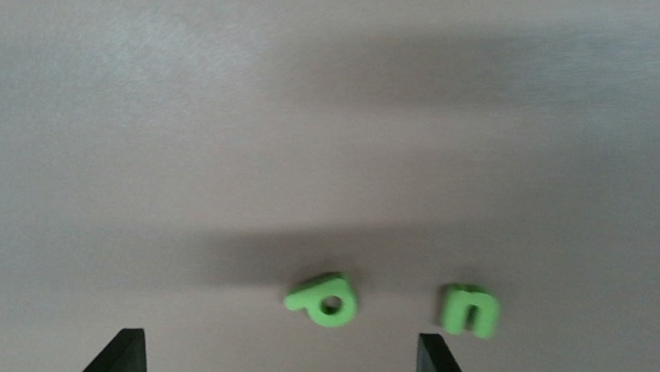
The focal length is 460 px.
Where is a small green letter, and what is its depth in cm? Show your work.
Pixel: (327, 297)
Edges: (312, 280), (331, 326)
Apparent size = √((331 − 312)² + (326 − 280)²) = 50 px
Physical size ≈ 2.5 cm
Distance = focal length × physical size ÷ apparent size = 460 × 2.5 ÷ 50 = 23.0 cm
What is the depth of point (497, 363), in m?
0.240
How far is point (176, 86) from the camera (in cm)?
21.2
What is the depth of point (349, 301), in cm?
22.7
